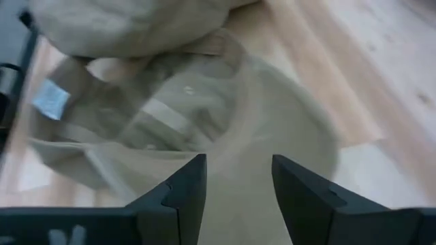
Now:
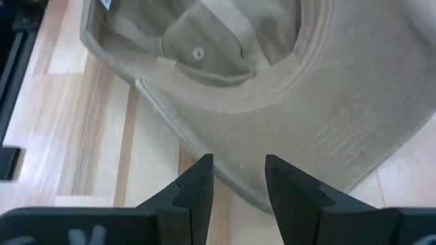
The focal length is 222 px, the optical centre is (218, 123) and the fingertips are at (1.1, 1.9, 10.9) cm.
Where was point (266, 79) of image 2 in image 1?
[210, 152]
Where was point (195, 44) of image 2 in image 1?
[145, 142]
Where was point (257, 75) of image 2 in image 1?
[202, 151]
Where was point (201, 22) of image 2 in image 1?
[148, 126]
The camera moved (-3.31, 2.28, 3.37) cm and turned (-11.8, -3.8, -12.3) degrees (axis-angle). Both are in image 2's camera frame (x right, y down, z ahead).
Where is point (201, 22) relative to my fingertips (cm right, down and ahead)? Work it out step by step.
In image 1: (148, 126)
Lens distortion: small
With the camera's turn undone = (148, 126) rotated by (11.8, 3.8, 12.3) degrees = (168, 67)
Shift in y = 67 - 22 = 45 px
Pixels from centre = 67 - 123 = -56 px
Depth = (focal length · move down - pixels from centre · move ahead) / shift = (222 · 2.28 - (-56) · 3.37) / 45 = (506.16 - (-188.72)) / 45 = 694.88 / 45 = 15.4 cm
Right of the camera = (x - centre x) · depth / focal length = (201 - 218) · 15.4 / 222 = -1.2 cm
Down from the camera = (y - centre y) · depth / focal length = (22 - 123) · 15.4 / 222 = -7.0 cm
From the fingertips = (right, down, depth) - fingertips = (-1.2, -7.0, 15.4) - (1.1, 1.9, 10.9) = (-2.3, -8.9, 4.5) cm
Between the fingers? no
